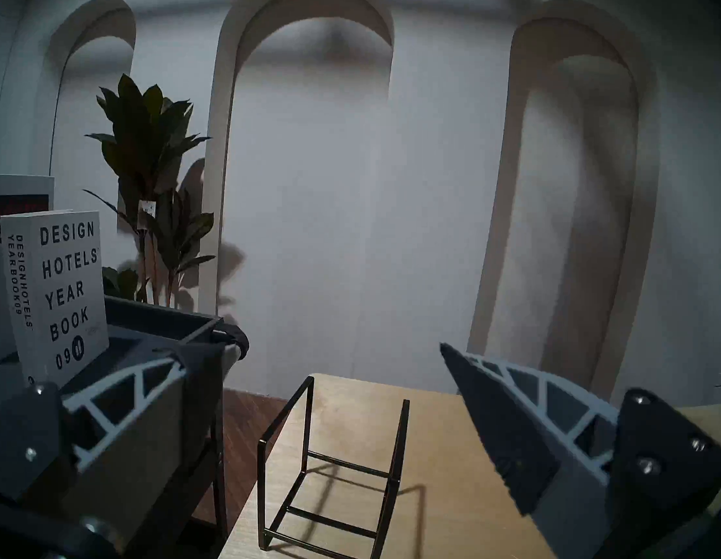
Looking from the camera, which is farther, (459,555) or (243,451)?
(243,451)

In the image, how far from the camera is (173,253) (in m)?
1.319

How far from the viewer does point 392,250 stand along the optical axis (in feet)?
4.511

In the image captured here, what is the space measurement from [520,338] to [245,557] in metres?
1.619

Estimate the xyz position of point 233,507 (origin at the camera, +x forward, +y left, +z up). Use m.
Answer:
(1.032, 0.445, -0.822)

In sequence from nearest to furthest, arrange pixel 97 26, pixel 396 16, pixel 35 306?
pixel 35 306, pixel 396 16, pixel 97 26

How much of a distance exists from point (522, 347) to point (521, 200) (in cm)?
73.5

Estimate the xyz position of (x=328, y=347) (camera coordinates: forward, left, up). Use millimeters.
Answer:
(1678, 164, -366)

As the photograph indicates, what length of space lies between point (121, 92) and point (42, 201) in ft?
2.935

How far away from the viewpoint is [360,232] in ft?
5.081

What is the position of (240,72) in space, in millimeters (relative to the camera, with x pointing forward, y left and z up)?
(1435, 602, 1048)

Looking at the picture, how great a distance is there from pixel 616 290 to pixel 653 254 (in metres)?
0.285

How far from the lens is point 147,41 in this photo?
124.1 centimetres

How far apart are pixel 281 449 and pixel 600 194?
1.758 m

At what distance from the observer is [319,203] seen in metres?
1.537

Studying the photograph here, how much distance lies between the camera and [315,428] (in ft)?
1.544

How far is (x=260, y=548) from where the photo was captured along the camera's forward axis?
10.82 inches

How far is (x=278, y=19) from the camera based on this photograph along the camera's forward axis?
4.493 feet

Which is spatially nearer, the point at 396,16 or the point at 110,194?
the point at 396,16

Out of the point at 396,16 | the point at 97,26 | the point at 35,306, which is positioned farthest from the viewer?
the point at 97,26

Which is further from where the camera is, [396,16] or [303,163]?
[303,163]

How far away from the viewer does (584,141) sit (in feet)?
4.576

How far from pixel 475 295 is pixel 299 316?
87.3 centimetres
